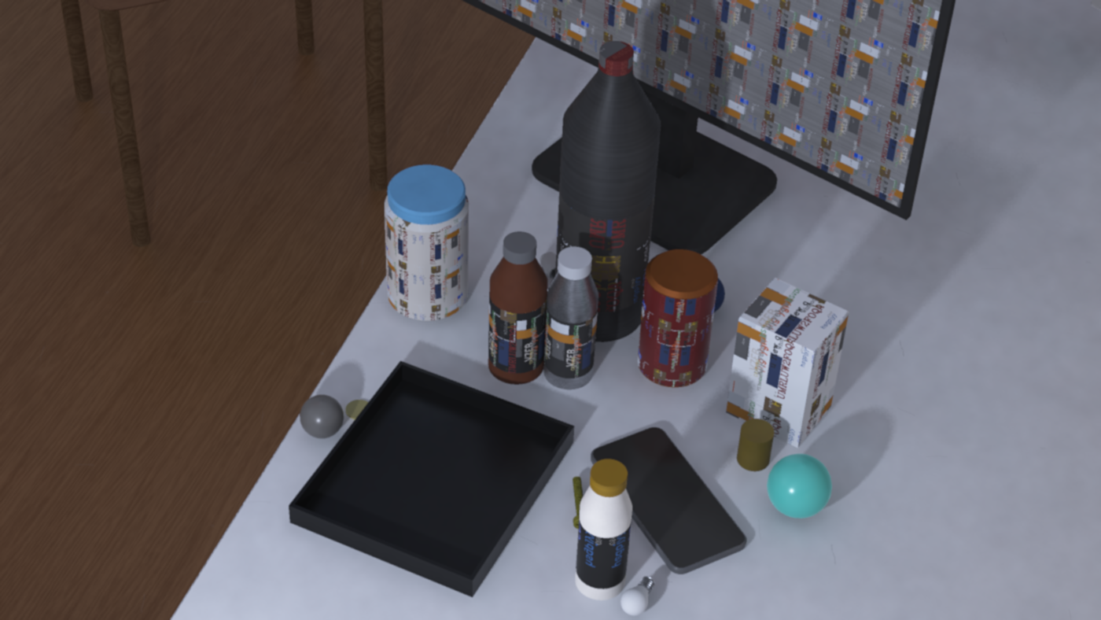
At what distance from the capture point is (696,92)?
1988 millimetres

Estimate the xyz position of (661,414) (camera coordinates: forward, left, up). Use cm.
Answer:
(185.6, -10.3, -9.7)

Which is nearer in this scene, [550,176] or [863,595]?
[863,595]

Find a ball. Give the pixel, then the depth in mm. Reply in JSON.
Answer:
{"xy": [799, 485], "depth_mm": 1731}

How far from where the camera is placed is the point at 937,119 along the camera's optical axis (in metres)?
2.19

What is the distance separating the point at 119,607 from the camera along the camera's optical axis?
100.12 inches

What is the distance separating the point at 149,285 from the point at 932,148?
130.6cm

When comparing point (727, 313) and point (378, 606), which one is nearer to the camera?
point (378, 606)

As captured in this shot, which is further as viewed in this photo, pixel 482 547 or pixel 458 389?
pixel 458 389

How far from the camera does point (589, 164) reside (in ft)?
5.83

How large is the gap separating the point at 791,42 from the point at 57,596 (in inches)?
49.28

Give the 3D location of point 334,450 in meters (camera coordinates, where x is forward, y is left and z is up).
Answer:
(1.778, 0.192, -0.125)

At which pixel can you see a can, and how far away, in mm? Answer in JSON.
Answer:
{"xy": [677, 318], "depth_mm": 1814}

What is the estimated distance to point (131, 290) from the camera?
2966mm

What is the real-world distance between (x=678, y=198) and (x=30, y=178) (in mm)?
1438

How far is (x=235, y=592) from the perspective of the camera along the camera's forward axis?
1688 mm

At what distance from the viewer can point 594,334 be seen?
1847 mm

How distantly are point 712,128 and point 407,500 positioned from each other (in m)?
0.62

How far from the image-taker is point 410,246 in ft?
6.12
